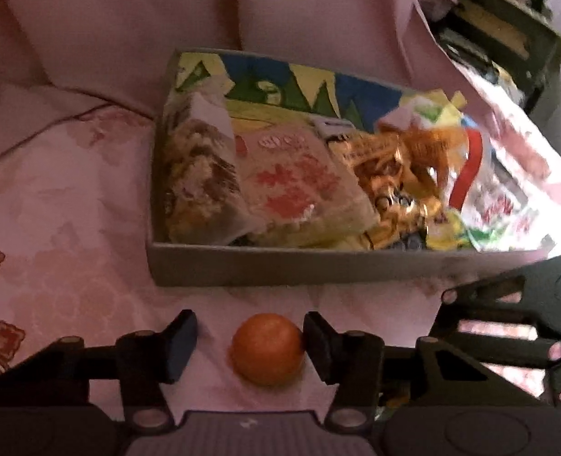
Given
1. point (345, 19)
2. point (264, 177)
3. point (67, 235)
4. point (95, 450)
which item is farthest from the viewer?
point (345, 19)

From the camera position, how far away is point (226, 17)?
326 millimetres

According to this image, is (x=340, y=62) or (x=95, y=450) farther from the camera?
(x=340, y=62)

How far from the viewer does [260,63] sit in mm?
327

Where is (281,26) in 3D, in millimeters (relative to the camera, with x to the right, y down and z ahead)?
(6, -241, 353)

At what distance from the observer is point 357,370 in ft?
0.263

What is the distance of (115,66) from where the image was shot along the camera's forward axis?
27.4 cm

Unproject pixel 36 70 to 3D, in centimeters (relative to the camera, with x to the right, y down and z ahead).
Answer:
(-21.7, -14.7, 22.3)

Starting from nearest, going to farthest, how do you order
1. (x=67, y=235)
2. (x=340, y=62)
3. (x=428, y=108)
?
(x=67, y=235) → (x=428, y=108) → (x=340, y=62)

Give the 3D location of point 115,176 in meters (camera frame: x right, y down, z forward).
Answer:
(-0.105, -0.034, 0.198)

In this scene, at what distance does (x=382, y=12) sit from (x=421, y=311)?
1.270 ft

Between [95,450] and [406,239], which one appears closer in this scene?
[95,450]

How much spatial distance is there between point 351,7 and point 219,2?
0.175 m

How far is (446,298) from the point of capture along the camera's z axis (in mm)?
148

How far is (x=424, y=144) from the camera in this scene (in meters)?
0.253

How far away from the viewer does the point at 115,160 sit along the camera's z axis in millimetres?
208

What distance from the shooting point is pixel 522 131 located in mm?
406

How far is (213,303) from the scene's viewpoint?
0.167 meters

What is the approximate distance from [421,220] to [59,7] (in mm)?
335

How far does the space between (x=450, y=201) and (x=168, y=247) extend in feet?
0.706

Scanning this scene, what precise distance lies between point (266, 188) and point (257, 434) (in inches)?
6.11

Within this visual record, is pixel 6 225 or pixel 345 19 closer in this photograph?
pixel 6 225

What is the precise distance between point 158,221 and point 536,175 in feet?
1.716
